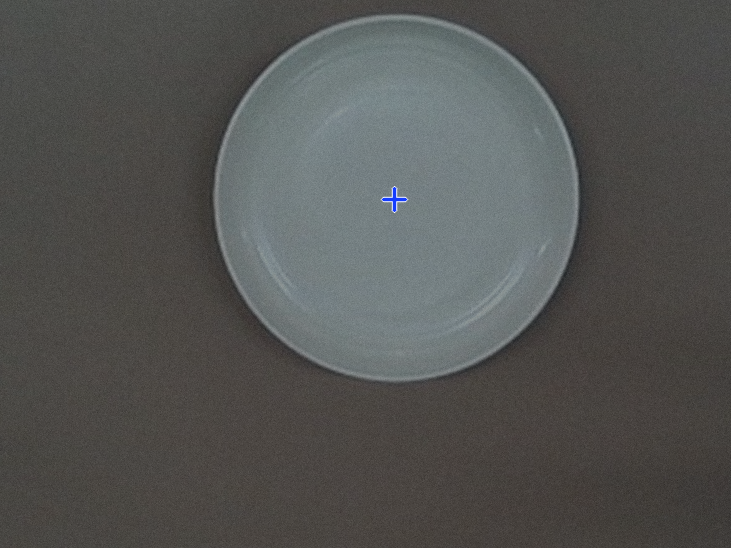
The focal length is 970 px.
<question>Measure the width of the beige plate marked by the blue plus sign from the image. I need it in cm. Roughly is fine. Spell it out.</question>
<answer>twenty centimetres</answer>
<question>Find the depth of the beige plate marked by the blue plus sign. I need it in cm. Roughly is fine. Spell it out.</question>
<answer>fifty-four centimetres</answer>
